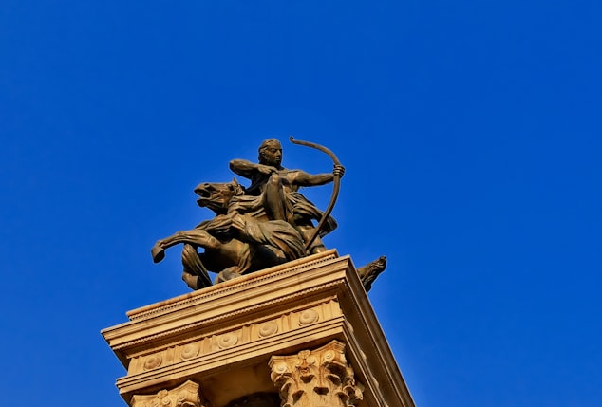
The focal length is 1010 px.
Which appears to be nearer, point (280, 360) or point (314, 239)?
point (280, 360)

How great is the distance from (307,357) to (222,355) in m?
1.48

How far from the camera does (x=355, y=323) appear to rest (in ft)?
56.9

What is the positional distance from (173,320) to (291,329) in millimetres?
2218

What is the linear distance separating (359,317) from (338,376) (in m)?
1.56

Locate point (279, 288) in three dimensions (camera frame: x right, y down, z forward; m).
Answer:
(-0.36, 1.43, 17.08)

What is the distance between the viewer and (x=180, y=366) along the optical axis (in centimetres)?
1683

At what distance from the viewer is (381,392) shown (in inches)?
714

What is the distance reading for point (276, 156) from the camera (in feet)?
71.9

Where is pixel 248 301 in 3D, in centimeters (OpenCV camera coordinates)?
(-89, 165, 1720)

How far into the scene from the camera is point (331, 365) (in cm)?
1594

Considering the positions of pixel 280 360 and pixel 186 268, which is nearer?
pixel 280 360

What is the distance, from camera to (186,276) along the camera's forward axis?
19.4m

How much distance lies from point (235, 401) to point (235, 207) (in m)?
4.67

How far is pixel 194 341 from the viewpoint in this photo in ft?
56.6

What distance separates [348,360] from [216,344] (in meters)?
2.23

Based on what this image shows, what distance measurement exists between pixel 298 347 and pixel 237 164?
626 cm

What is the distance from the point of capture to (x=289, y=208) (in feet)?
67.6

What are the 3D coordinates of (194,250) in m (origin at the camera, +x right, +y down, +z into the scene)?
(-2.05, 0.91, 19.44)

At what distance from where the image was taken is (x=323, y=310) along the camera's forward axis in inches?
655

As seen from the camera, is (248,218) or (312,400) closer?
(312,400)
